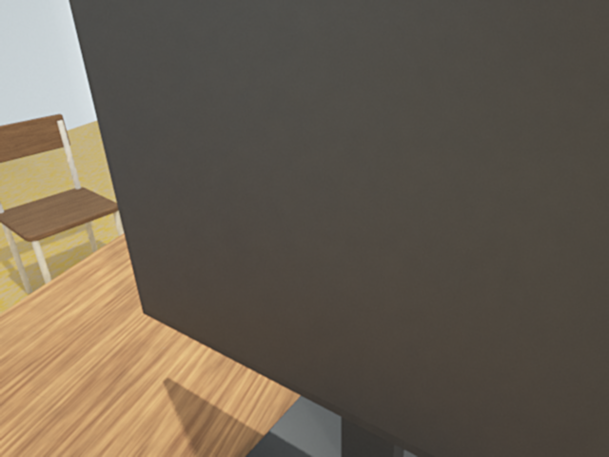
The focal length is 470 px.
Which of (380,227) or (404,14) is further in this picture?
(380,227)

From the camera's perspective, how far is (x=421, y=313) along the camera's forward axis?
330 millimetres

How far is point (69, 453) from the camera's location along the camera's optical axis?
1.638 ft

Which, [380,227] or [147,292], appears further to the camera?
[147,292]

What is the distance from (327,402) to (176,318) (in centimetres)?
20.4

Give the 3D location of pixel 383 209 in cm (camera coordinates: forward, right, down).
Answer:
(31.4, 5.3, -1.2)

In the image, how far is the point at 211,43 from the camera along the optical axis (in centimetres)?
34.5

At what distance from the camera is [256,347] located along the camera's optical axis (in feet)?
1.526

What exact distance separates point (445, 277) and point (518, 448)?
134 mm

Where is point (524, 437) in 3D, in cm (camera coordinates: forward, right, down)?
(31.9, 14.9, 14.1)

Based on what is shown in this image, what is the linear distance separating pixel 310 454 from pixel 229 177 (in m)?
0.291

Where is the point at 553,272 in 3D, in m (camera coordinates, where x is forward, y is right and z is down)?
(0.264, 0.139, 0.025)

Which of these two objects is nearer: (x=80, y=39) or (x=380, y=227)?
(x=380, y=227)

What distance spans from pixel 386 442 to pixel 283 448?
0.119 meters

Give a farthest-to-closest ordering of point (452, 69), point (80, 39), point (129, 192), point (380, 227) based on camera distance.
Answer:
point (129, 192), point (80, 39), point (380, 227), point (452, 69)

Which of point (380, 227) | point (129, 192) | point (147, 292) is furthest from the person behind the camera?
point (147, 292)

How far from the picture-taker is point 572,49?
0.218 metres

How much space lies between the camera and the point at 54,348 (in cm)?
65.0

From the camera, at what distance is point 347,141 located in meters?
0.309

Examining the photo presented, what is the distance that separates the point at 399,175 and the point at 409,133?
2.8 centimetres

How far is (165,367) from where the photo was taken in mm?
610

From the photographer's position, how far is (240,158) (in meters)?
0.374

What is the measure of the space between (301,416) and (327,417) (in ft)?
0.096
